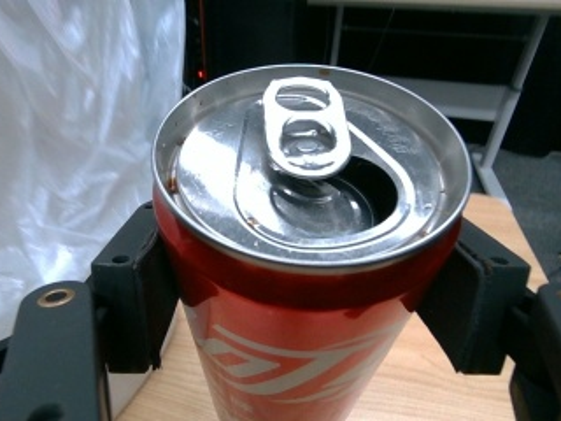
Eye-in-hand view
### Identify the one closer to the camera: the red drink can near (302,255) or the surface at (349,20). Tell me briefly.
The red drink can near (302,255).

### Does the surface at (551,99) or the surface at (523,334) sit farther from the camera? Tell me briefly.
Probably the surface at (551,99).

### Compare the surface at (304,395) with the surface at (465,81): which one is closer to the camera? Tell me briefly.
Looks like the surface at (304,395).

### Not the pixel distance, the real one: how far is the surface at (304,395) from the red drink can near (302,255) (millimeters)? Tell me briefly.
Around 41 millimeters.

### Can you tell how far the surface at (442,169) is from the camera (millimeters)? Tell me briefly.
About 83 millimeters.

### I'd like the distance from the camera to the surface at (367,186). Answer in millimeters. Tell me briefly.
Around 83 millimeters.

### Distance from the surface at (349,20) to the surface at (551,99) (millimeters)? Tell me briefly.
934 millimeters or so.

